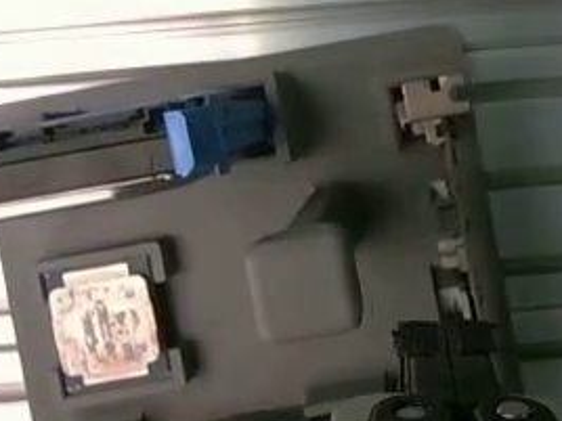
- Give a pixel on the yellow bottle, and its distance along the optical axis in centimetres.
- No yellow bottle in view, so I can't say.
